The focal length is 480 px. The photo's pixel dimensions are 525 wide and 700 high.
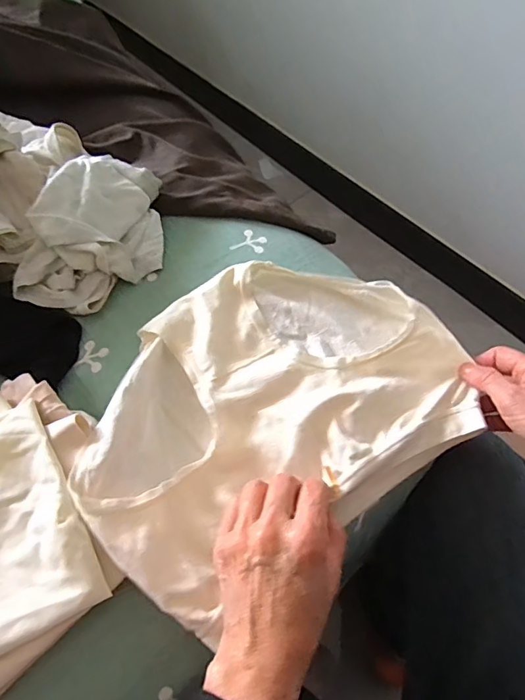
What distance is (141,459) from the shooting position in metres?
0.36

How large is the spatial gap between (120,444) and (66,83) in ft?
1.57

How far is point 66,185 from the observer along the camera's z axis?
431 mm

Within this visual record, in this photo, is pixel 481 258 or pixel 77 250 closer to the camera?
pixel 77 250

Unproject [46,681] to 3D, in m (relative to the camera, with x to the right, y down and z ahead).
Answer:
(-0.145, 0.222, 0.318)

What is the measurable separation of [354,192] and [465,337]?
18.33 inches

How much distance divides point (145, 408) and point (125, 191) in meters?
0.21

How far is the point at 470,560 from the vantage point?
421mm

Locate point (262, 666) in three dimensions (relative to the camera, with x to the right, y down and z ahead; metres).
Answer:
(0.000, 0.177, 0.267)

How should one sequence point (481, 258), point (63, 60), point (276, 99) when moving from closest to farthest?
point (63, 60) → point (481, 258) → point (276, 99)

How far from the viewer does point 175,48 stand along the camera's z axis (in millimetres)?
1516

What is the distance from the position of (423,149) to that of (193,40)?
32.38 inches

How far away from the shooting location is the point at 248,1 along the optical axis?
1.17 meters

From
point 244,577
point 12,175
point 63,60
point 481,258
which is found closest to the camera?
point 244,577

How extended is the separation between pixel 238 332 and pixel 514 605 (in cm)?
32.3

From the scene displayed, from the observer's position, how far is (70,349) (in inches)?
16.38

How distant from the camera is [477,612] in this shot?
402mm

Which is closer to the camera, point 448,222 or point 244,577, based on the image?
point 244,577

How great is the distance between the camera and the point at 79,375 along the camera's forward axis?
406 millimetres

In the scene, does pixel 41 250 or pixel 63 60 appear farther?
pixel 63 60

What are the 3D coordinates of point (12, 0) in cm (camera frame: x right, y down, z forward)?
(-32.7, -45.7, 62.2)

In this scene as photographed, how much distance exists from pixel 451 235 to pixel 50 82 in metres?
0.85

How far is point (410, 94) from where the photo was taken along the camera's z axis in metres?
1.01
